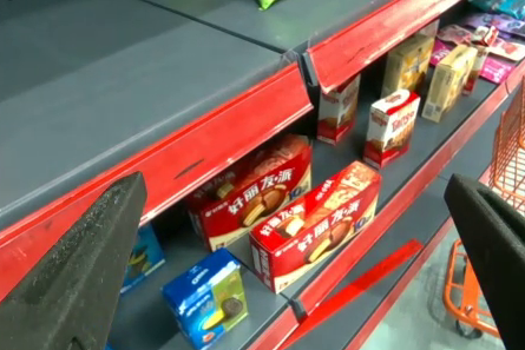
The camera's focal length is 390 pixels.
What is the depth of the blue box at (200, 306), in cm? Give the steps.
Real size ≈ 10.0 cm
Endpoints: (178, 322), (241, 278)
Size in pixels = √((241 − 178)² + (322 − 278)²) = 77 px
Distance from the camera = focal length × real size / size in pixels = 390 × 10.0 / 77 = 50.6 cm
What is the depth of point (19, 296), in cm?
7.9
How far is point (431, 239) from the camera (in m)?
1.159
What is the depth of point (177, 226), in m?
0.709
